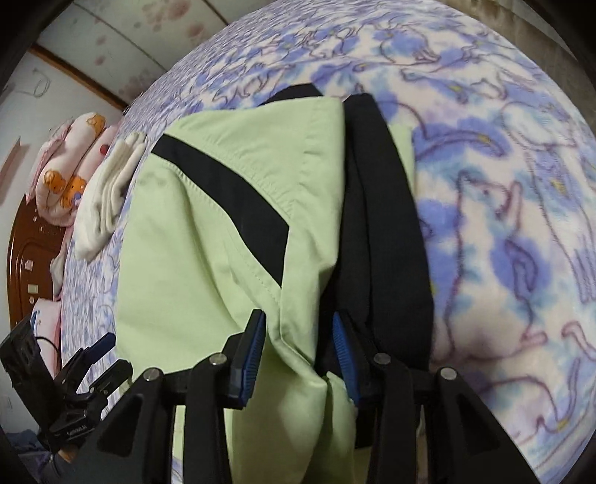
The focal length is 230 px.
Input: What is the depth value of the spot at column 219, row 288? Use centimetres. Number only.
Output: 14.6
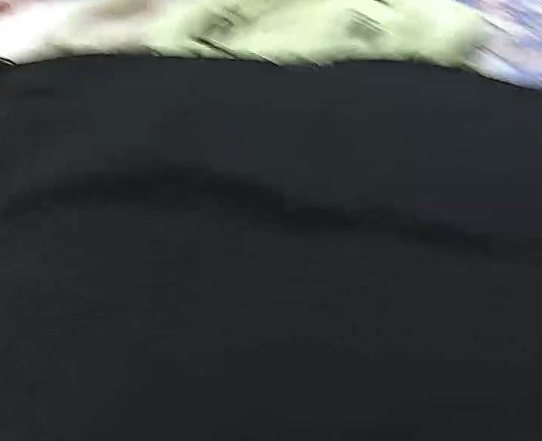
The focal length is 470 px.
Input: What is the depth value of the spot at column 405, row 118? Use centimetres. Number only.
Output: 24.5
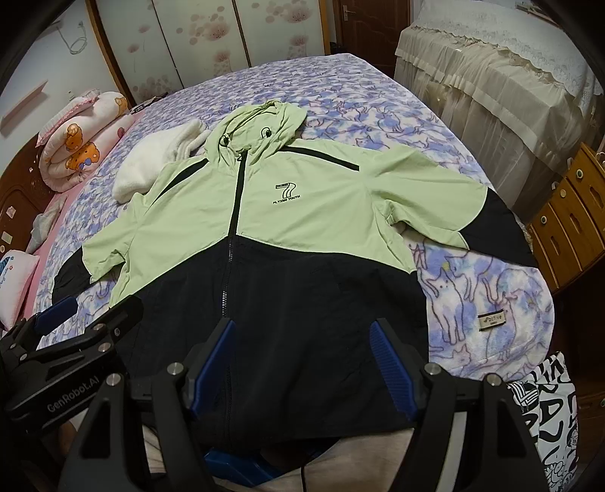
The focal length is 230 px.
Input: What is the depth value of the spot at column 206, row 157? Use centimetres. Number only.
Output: 50.3
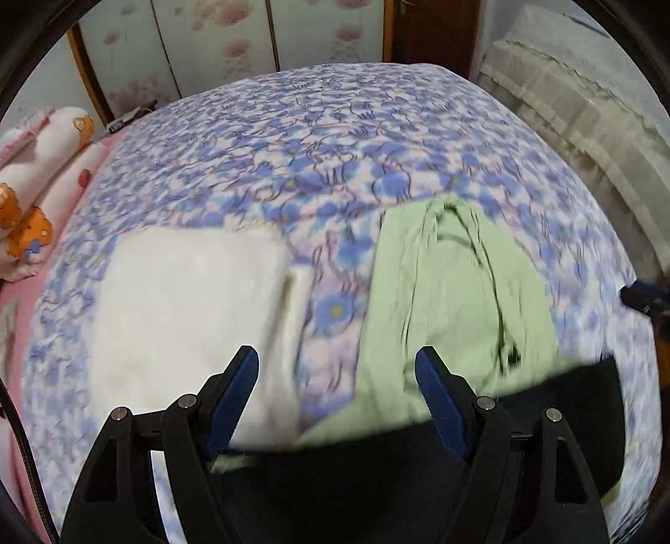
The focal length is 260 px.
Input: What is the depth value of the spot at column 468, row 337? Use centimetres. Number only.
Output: 23.2
